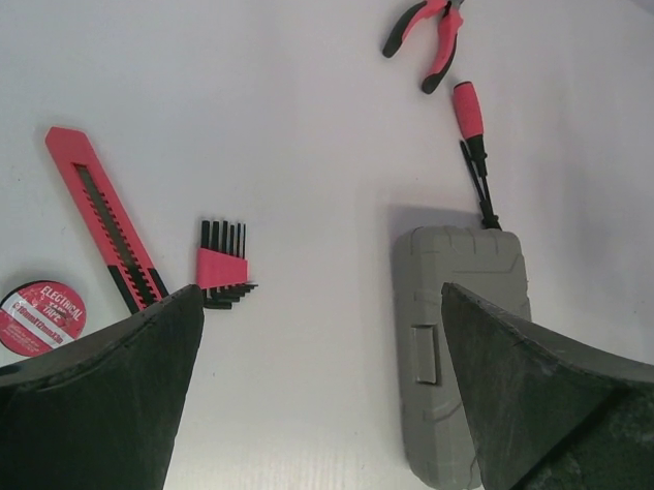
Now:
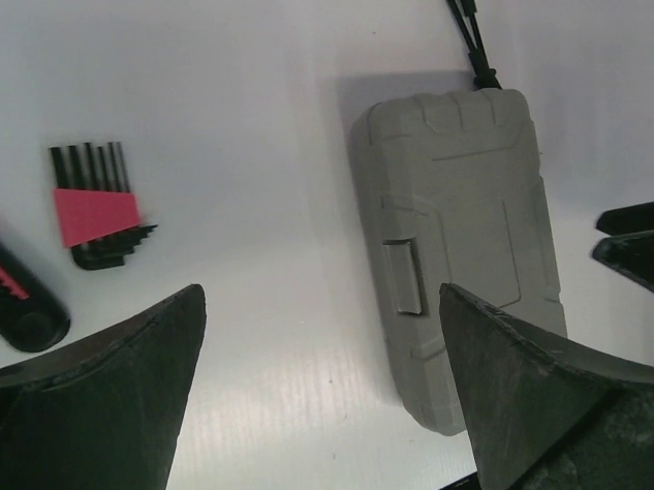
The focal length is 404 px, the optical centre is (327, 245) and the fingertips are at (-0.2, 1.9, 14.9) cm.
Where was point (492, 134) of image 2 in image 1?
[495, 261]
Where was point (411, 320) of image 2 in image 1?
[427, 388]
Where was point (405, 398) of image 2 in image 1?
[412, 460]
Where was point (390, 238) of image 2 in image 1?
[418, 323]
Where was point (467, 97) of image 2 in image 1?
[479, 232]
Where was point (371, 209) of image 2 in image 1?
[405, 301]
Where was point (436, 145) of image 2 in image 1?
[456, 262]
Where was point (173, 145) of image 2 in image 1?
[277, 232]
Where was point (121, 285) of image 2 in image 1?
[226, 325]
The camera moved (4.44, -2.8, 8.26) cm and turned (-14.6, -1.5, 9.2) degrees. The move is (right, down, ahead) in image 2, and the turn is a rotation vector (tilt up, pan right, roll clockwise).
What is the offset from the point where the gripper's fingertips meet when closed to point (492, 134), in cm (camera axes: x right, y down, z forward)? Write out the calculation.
Same point in image 1: (495, 261)
Lens distortion: small
Corrected for the turn = (495, 261) rotated by (14.6, 1.5, -9.2) degrees = (505, 127)
Shift in x = 505 - 492 = 13 px
Pixels from centre = 505 - 327 = 178 px
Depth = (focal length · move right - pixels from centre · move ahead) / shift = (404 · 4.44 - 178 · 8.26) / 13 = (1793.76 - 1470.28) / 13 = 323.48 / 13 = 24.9 cm
Right of the camera = (x - centre x) · depth / focal length = (492 - 327) · 24.9 / 404 = 10.2 cm
Down from the camera = (y - centre y) · depth / focal length = (134 - 245) · 24.9 / 404 = -6.8 cm
Offset = (right, down, depth) - fingertips = (10.2, -6.8, 24.9) - (-0.2, 1.9, 14.9) = (10.4, -8.7, 10.0) cm
Would closing now pinch that exact spot? no
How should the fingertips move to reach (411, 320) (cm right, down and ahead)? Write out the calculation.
Same point in image 1: (427, 388)
Lens distortion: small
Corrected for the turn = (427, 388) rotated by (14.6, 1.5, -9.2) degrees = (446, 263)
Shift in y = 263 - 320 = -57 px
Pixels from centre = 263 - 245 = 18 px
Depth = (focal length · move down - pixels from centre · move ahead) / shift = (404 · (-2.8) - 18 · 8.26) / (-57) = (-1131.2 - 148.68) / (-57) = -1279.88 / (-57) = 22.5 cm
Right of the camera = (x - centre x) · depth / focal length = (411 - 327) · 22.5 / 404 = 4.7 cm
Down from the camera = (y - centre y) · depth / focal length = (320 - 245) · 22.5 / 404 = 4.2 cm
Offset = (right, down, depth) - fingertips = (4.7, 4.2, 22.5) - (-0.2, 1.9, 14.9) = (4.9, 2.3, 7.6) cm
Would closing now pinch that exact spot? no
